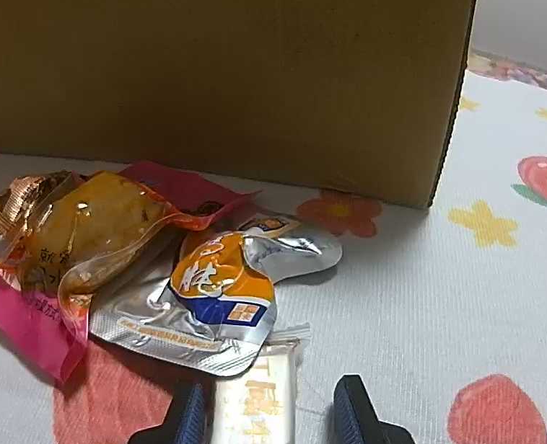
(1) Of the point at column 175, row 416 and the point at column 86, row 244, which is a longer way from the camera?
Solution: The point at column 86, row 244.
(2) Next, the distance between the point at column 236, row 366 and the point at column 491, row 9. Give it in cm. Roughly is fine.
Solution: 208 cm.
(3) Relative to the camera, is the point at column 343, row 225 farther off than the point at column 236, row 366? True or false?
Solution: True.
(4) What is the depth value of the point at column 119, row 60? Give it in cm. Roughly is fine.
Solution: 17 cm.
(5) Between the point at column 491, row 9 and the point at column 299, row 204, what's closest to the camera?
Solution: The point at column 299, row 204.
